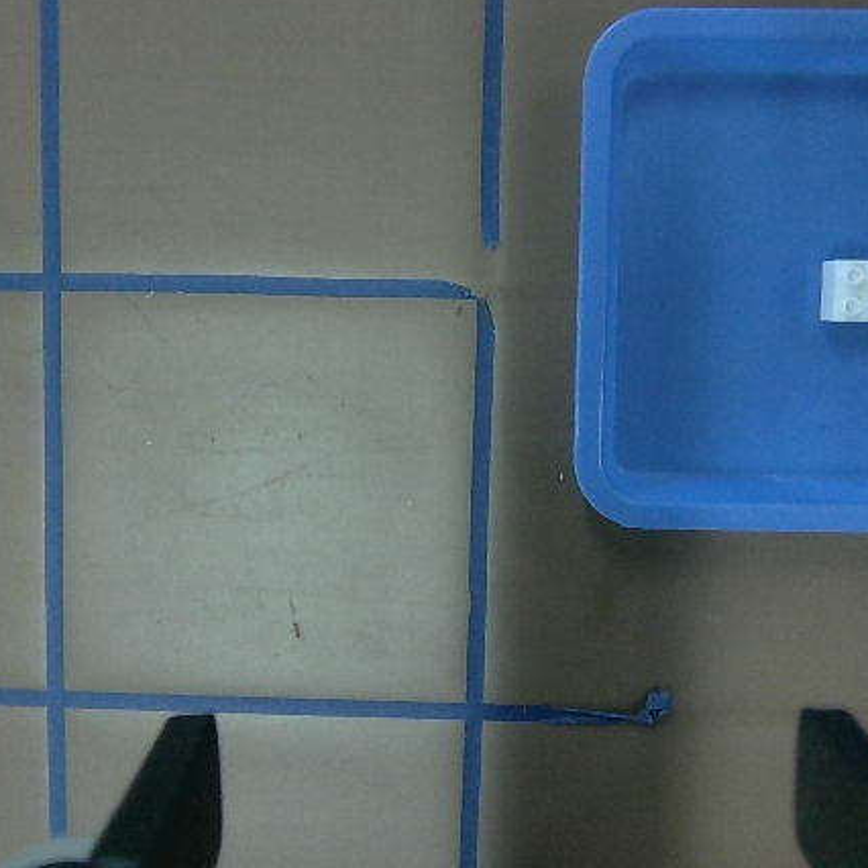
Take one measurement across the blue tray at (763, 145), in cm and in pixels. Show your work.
Actual size ≈ 26.2 cm
Edge pixels: (831, 13), (831, 530)
Size in pixels = 530 - 13 = 517 px
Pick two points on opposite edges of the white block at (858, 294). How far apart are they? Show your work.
Actual size ≈ 3.1 cm
Edge pixels: (858, 261), (858, 320)
Size in pixels = 320 - 261 = 59 px
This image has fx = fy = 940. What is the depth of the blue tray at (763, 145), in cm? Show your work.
Distance from the camera = focal length * actual size / size in pixels = 940 * 26.2 / 517 = 47.6 cm
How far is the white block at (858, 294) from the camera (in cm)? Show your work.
Distance from the camera = focal length * actual size / size in pixels = 940 * 3.1 / 59 = 49.4 cm
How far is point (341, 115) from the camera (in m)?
0.512
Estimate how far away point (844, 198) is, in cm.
50.7
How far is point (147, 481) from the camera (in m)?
0.533
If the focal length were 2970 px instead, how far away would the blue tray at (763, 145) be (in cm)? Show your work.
Distance from the camera = focal length * actual size / size in pixels = 2970 * 26.2 / 517 = 150.5 cm
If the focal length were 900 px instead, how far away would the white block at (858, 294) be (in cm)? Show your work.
Distance from the camera = focal length * actual size / size in pixels = 900 * 3.1 / 59 = 47.3 cm
